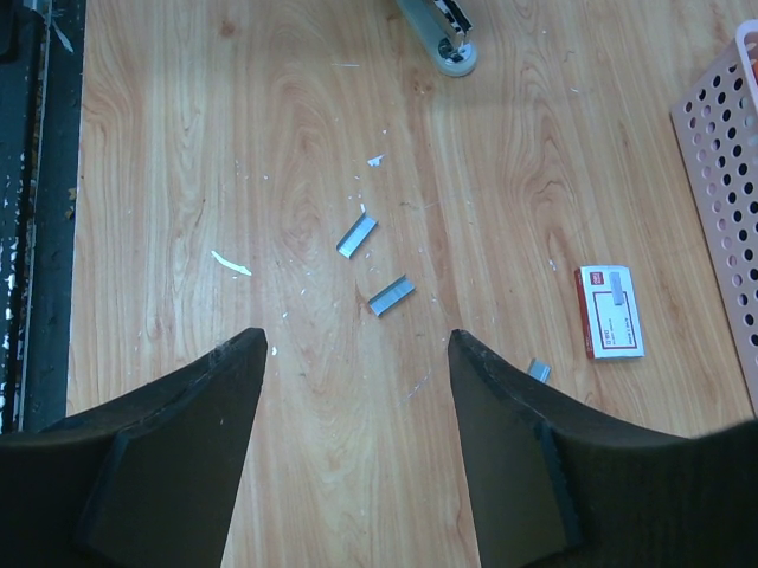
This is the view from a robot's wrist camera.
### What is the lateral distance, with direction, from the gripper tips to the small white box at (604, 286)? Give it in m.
0.176 right

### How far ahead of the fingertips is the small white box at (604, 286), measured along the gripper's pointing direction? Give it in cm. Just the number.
13.6

